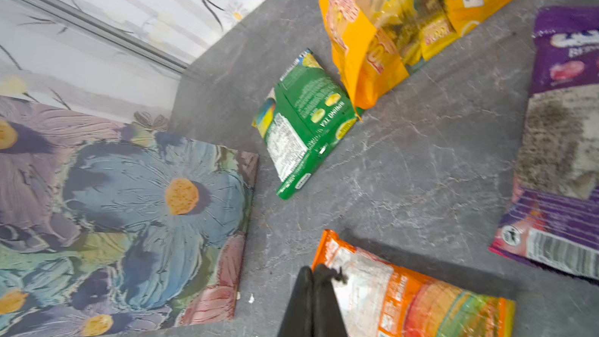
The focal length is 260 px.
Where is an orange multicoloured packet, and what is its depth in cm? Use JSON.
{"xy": [420, 324], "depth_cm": 16.7}
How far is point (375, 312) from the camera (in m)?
0.19
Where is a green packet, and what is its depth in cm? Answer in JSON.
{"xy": [306, 116], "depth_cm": 29.6}
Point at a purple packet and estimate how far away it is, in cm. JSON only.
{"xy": [584, 220], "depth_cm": 13.1}
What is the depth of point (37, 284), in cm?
19.3
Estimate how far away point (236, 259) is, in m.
0.34
